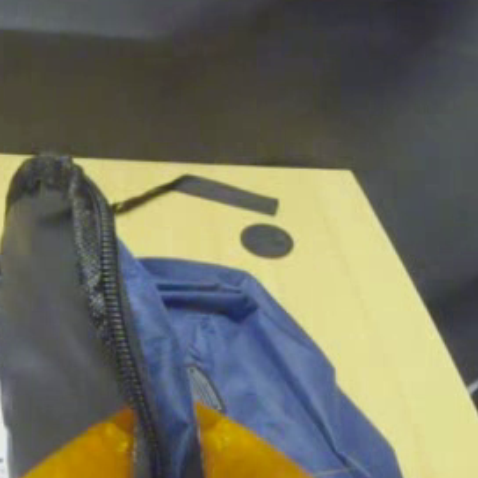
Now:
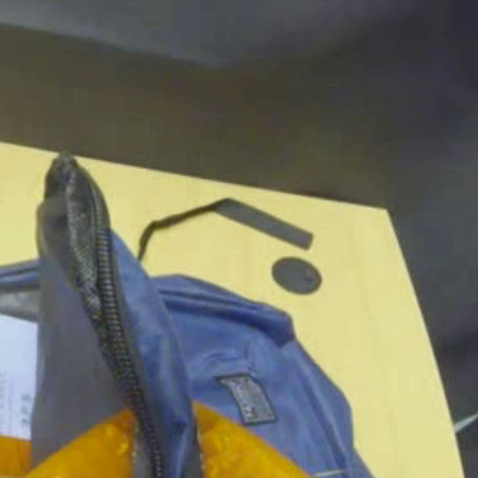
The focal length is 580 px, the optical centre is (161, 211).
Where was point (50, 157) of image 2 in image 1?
[14, 159]
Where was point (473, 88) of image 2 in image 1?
[412, 31]
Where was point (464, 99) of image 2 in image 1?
[406, 43]
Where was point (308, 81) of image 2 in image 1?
[247, 45]
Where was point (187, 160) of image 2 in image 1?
[139, 142]
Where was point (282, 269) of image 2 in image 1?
[251, 236]
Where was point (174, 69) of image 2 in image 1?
[113, 50]
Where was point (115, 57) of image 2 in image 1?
[52, 45]
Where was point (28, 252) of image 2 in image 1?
out of view
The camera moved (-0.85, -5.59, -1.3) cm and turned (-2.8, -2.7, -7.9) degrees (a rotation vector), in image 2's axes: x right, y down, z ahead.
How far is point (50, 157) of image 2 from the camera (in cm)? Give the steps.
Match in image 1: (14, 159)
Lens distortion: too large to triangulate
Depth ≈ 71.7 cm
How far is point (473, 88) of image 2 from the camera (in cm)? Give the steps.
Match in image 1: (412, 31)
Lens distortion: too large to triangulate
Depth ≈ 53.7 cm
